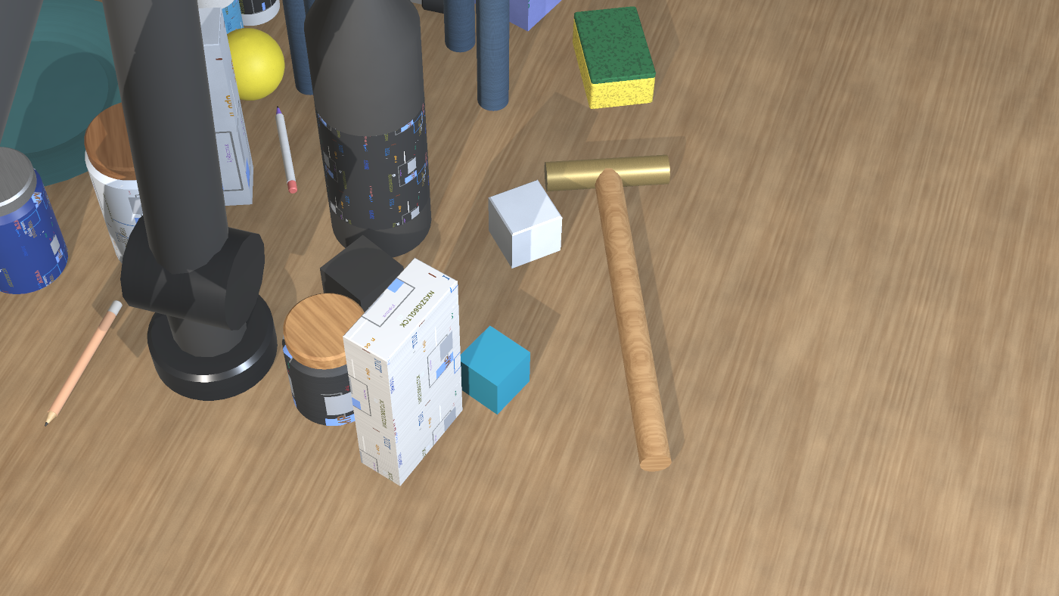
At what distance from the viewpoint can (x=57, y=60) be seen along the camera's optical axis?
1416 mm

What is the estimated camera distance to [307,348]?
111.0 cm

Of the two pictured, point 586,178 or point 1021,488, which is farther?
point 586,178

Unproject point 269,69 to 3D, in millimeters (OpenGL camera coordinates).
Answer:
(-238, 209, -1353)

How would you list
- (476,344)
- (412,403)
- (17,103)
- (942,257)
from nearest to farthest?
1. (412,403)
2. (476,344)
3. (942,257)
4. (17,103)

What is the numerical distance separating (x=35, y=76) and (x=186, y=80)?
495 mm

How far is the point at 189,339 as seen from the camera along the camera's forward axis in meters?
1.158

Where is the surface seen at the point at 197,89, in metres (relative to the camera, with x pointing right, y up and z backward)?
(-0.222, 0.139, -0.989)

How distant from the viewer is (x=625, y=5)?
148.0cm

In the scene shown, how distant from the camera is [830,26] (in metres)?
1.468

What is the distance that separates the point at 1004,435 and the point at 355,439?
0.519m

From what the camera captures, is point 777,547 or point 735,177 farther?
point 735,177

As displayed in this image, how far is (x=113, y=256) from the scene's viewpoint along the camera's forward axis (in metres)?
1.280

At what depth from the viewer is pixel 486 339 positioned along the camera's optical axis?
1183mm

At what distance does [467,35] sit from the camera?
142.2 cm

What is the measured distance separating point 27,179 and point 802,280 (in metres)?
0.647

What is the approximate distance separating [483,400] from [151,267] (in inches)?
11.03
